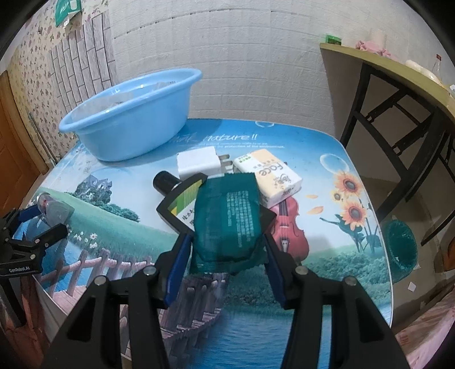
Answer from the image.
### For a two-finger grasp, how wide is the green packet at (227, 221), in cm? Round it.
Looks like 5 cm.

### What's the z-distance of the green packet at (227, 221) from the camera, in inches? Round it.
Depth: 5 in.

